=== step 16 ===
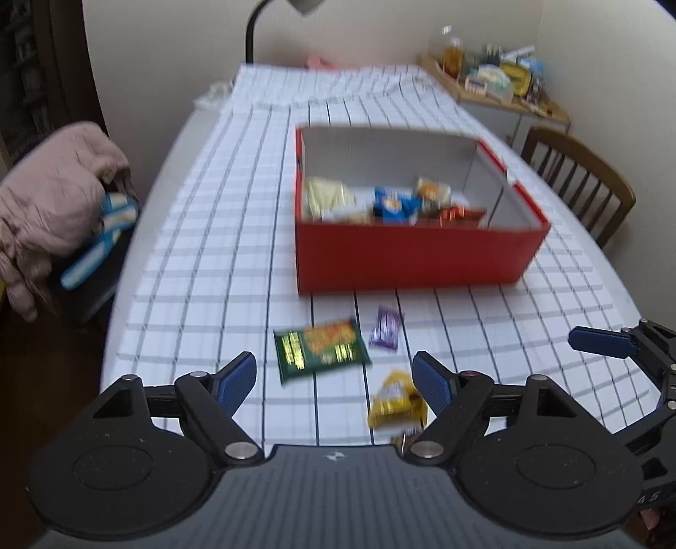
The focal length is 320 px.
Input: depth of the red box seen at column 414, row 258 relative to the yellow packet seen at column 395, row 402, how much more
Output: 6.8cm.
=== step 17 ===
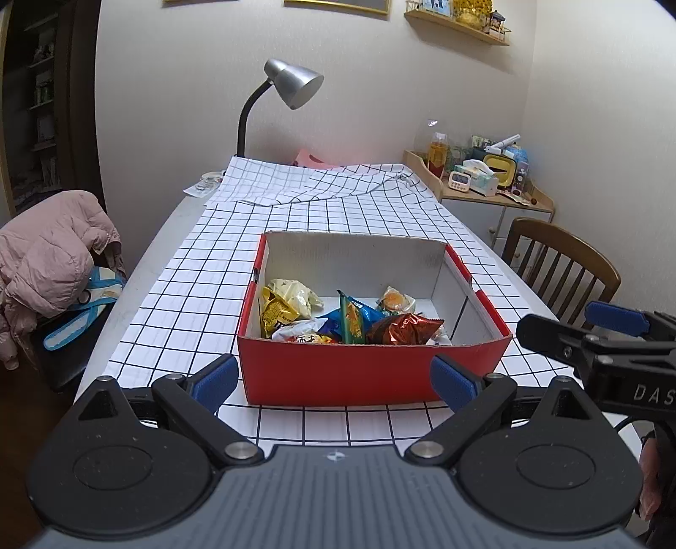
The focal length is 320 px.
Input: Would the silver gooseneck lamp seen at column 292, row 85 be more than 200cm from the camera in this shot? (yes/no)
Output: No.
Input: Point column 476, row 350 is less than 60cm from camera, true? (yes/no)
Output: Yes.
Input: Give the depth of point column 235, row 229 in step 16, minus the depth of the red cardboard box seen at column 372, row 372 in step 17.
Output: 11.5cm.
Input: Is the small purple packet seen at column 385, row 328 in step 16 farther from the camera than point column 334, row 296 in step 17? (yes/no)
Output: No.
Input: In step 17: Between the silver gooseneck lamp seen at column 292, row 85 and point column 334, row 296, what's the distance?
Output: 63.2cm.
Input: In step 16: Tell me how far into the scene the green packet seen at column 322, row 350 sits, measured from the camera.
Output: 29.0cm.
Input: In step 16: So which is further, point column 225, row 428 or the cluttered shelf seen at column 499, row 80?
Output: The cluttered shelf seen at column 499, row 80.
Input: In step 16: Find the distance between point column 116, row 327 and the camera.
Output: 29.8cm.
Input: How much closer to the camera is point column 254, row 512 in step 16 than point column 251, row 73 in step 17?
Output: 88.6cm.
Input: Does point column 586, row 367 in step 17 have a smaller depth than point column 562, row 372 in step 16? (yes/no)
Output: Yes.
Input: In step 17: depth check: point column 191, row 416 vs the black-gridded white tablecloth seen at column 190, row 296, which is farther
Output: The black-gridded white tablecloth seen at column 190, row 296.
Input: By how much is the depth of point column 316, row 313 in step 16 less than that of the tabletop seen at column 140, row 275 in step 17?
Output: 16.4cm.
